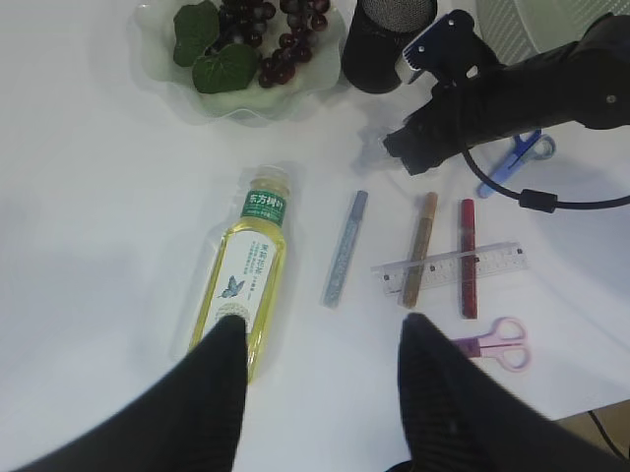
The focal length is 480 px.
1. please estimate depth for point (511,57)
Options: 54.9 cm | 14.4 cm | 28.2 cm
54.9 cm
2. Determine the distance from point (19,107) to point (381,239).
Options: 40.5 cm | 75.4 cm
40.5 cm
3. Does point (142,96) sit beyond the 30 cm mark from the camera?
Options: No | Yes
Yes
4. Estimate the camera's range to point (19,107).
Options: 51.3 cm | 30.5 cm | 18.1 cm | 10.7 cm
51.3 cm
5. Say which is nearer to the lens: point (418,127) or point (381,239).
Options: point (418,127) | point (381,239)
point (418,127)
6. Point (326,248) — depth?
Options: 123.4 cm | 78.9 cm | 50.4 cm
50.4 cm
7. What's the distance to point (365,353) from the camera position?
Options: 47.5 cm | 26.1 cm | 14.4 cm | 7.9 cm
47.5 cm
8. Could you work out the distance between point (511,57) and point (142,96)?
Options: 87.9 cm | 19.4 cm | 9.1 cm | 41.3 cm
41.3 cm
